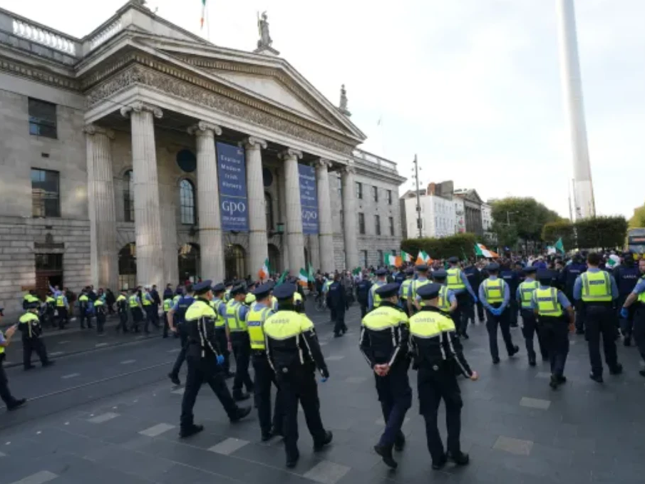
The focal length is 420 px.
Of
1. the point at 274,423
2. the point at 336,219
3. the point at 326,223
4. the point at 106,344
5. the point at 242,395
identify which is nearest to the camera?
the point at 274,423

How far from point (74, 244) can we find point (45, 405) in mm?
14998

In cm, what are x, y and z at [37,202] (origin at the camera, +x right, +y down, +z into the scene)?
(-1312, -181, 1977)

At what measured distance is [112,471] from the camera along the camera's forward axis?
15.9ft

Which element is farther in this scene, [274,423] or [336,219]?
[336,219]

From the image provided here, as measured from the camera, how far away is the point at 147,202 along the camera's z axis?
19274mm

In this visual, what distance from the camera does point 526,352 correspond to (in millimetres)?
8913

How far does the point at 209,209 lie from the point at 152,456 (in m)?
18.0

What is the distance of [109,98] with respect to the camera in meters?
20.1

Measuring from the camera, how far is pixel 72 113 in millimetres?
21092

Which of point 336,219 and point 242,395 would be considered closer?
point 242,395

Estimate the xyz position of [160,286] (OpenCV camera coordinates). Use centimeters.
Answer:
(-738, 205, 1947)

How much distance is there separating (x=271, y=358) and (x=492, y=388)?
12.6ft

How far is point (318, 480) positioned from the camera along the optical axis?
428cm

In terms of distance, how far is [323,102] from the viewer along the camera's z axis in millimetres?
31569

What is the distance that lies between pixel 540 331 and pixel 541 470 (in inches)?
125

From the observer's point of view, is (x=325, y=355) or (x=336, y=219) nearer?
(x=325, y=355)

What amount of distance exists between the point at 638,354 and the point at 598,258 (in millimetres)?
3057

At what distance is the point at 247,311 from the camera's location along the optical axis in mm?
7300

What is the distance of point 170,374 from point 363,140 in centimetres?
3004

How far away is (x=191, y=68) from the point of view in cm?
2107

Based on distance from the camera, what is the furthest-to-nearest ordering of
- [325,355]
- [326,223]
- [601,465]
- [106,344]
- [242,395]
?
[326,223]
[106,344]
[325,355]
[242,395]
[601,465]

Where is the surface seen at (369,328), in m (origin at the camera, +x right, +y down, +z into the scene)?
(0.51, 0.94, 4.58)
